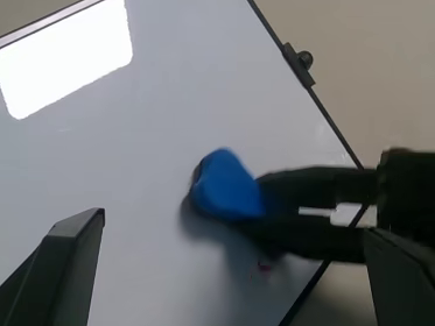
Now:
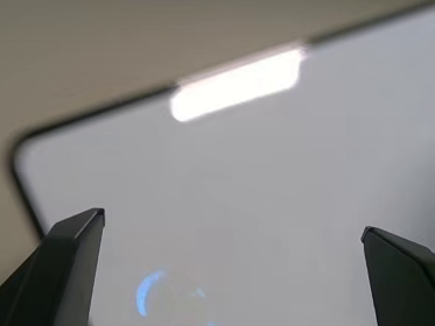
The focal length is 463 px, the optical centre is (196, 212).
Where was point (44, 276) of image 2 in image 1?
on the gripper
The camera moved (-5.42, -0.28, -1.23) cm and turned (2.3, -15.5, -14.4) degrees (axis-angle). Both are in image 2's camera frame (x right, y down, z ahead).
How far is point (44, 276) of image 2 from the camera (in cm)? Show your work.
In image 1: it moves with the camera, so can't triangulate
Depth ≈ 8.9 cm
